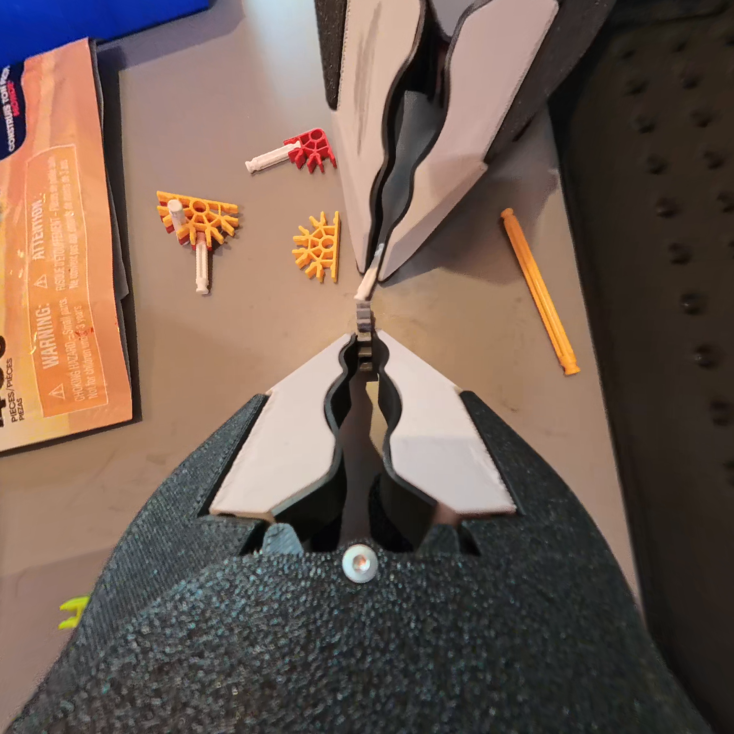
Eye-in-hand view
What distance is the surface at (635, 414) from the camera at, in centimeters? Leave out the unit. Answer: 12.7
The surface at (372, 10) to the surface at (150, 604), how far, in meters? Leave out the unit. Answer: 0.165
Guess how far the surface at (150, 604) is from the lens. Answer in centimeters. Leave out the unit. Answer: 5.0
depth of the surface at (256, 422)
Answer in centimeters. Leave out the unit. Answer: 8.4
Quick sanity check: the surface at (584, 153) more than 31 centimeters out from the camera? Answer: No
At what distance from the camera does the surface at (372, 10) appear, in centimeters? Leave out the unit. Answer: 9.9
